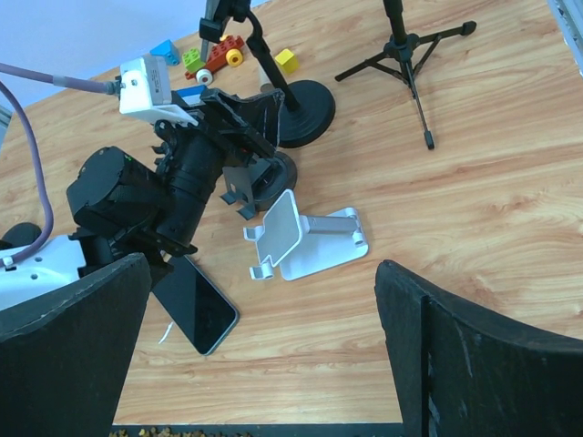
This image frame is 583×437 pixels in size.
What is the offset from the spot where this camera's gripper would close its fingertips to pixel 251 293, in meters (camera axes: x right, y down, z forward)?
(-0.038, 0.078, 0.345)

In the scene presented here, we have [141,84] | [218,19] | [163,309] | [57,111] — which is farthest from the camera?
[57,111]

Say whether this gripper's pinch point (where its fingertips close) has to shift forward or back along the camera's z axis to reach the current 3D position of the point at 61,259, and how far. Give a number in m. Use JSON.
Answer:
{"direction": "forward", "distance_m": 0.191}

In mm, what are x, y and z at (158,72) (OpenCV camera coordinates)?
(-117, -129, 338)

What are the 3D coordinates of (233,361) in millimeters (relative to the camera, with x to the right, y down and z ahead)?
(-70, 172, 467)

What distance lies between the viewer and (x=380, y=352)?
1.347ft

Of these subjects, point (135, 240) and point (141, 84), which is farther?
point (135, 240)

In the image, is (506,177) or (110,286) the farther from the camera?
(506,177)

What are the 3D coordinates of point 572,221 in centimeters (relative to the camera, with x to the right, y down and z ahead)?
(27.7, 0.3, 39.3)

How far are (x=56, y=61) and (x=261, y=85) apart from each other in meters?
0.54

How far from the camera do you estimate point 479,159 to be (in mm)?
453

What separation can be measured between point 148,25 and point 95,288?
32.02 inches

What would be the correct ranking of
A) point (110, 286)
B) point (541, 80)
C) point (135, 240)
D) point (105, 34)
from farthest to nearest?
1. point (105, 34)
2. point (541, 80)
3. point (135, 240)
4. point (110, 286)

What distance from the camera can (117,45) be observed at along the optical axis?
80.5cm

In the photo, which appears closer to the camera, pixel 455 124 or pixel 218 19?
pixel 218 19

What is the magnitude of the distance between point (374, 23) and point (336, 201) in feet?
1.00

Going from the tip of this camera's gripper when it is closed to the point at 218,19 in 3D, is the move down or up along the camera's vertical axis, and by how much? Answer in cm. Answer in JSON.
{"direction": "up", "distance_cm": 21.5}

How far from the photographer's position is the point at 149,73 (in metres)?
0.33

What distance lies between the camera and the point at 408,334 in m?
0.11

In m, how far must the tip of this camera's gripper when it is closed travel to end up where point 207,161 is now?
0.26

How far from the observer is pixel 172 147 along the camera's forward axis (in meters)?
0.38

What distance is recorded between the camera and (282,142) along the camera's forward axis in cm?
56.1

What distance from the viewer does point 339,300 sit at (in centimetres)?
44.8

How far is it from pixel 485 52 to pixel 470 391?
1.771 ft

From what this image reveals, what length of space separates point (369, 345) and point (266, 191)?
236 millimetres

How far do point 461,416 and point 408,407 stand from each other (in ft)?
0.11

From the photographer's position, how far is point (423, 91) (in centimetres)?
51.9
